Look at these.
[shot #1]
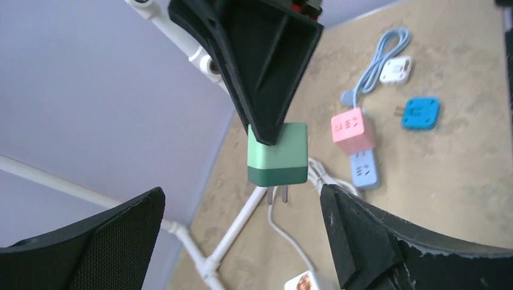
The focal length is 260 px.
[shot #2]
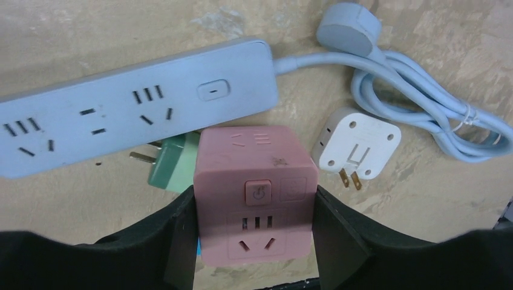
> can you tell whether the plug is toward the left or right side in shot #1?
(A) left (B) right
B
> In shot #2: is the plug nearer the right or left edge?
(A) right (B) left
A
